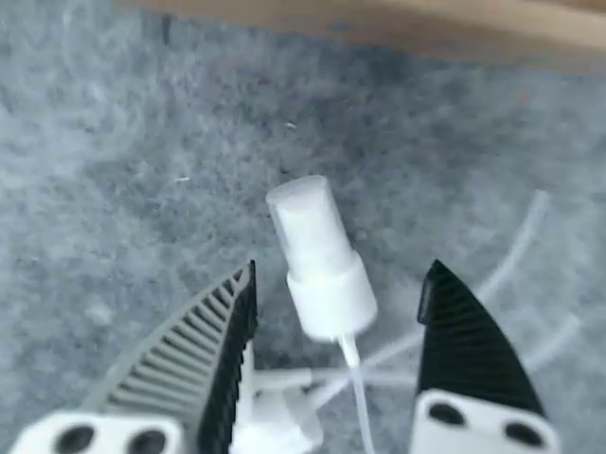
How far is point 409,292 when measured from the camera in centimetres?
15.2

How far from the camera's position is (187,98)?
122mm

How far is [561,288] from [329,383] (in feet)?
0.318

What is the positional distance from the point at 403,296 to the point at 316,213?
0.169 ft

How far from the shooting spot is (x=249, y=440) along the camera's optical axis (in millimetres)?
140

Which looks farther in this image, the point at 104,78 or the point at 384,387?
the point at 384,387

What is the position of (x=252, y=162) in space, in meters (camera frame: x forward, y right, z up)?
(0.130, -0.015, 0.021)

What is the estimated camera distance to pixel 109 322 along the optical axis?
13.2 centimetres

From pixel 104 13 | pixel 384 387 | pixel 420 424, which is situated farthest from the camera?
pixel 384 387

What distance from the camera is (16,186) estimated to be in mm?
118

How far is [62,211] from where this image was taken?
121 mm

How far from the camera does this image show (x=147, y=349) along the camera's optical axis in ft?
0.314

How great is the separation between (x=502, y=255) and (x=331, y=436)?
0.093m

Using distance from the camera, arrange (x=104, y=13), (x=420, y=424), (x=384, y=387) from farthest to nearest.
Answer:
(x=384, y=387) → (x=104, y=13) → (x=420, y=424)

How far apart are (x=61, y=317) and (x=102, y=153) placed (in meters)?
0.051

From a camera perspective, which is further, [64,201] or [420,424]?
[64,201]

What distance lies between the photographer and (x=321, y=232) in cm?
12.5

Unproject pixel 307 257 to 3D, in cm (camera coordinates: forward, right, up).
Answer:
(12.6, 0.2, -0.8)

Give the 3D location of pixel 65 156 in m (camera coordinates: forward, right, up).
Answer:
(0.118, -0.065, 0.020)

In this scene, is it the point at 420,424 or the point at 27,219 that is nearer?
the point at 420,424

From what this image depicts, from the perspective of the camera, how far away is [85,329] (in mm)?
131

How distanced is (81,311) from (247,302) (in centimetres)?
5.3
